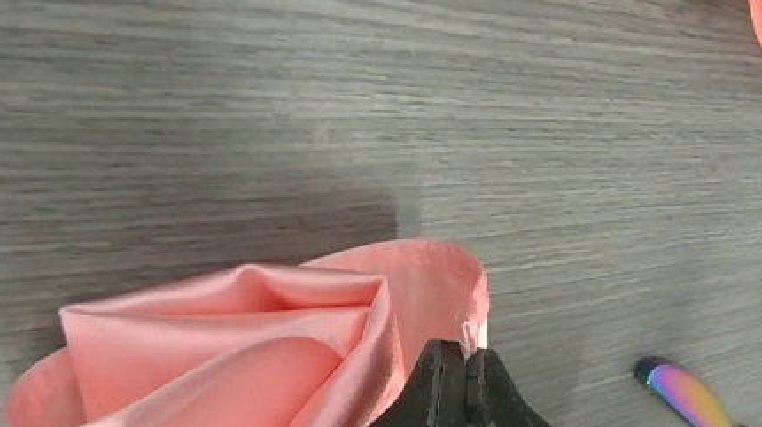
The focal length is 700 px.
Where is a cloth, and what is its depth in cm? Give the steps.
Location: (250, 367)
Endpoints: (5, 412), (486, 334)
Apparent size = sqrt((486 - 5)^2 + (412 - 334)^2) = 487 px
Physical size: about 9.6 cm
Depth = focal length * physical size / apparent size = 700 * 9.6 / 487 = 13.8 cm
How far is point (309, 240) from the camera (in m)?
0.17
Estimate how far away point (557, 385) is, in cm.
24.5
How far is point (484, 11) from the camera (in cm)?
17.4
